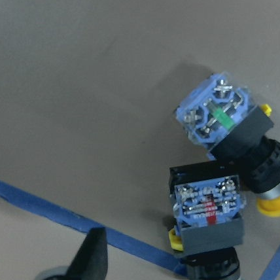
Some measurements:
Operator: What is the separation between the fingertips and the loose yellow button near (x=243, y=139)?
(A) 24 cm (B) 6 cm (C) 12 cm (D) 51 cm
Robot: B
Operator: do i go right to grab the loose green button near (x=223, y=118)?
(A) Yes (B) No
Robot: A
Operator: Please tell me the depth of the loose green button near (x=223, y=118) as seen from the camera.
(A) 3 cm (B) 15 cm (C) 5 cm (D) 9 cm
Robot: B
